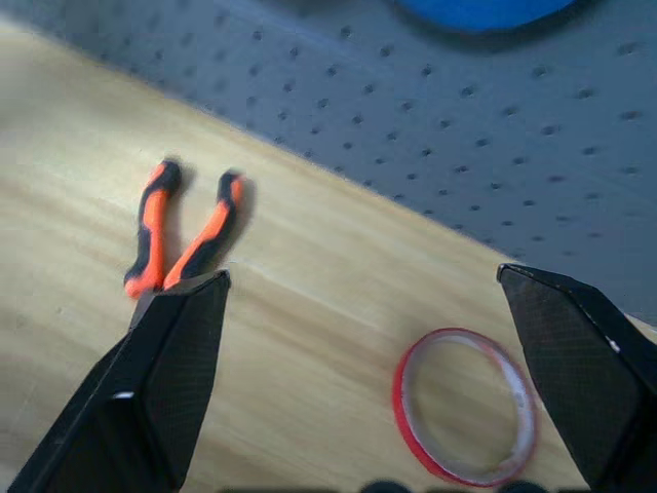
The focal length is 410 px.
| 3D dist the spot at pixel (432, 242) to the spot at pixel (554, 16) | 0.152 m |
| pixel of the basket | not visible |
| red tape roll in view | yes |
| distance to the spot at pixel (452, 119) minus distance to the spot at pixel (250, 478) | 0.052 m |
